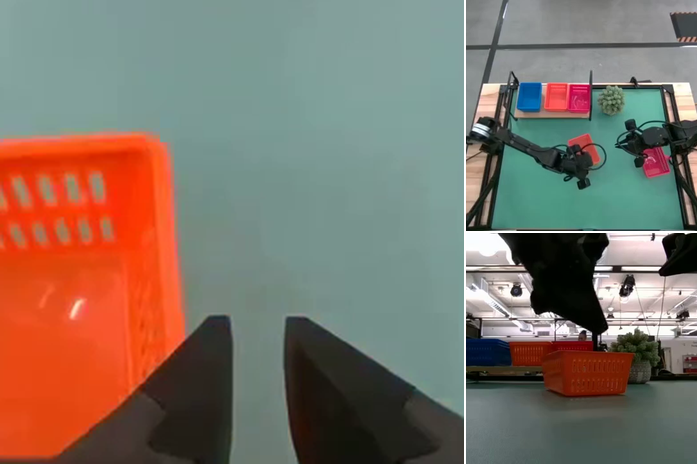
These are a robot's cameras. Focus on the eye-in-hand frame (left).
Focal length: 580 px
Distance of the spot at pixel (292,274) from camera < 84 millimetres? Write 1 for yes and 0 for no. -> 0
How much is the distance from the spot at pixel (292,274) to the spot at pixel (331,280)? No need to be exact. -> Approximately 14 millimetres.
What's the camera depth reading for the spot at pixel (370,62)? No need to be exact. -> Approximately 240 millimetres.
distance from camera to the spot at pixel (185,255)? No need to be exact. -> Approximately 206 millimetres.
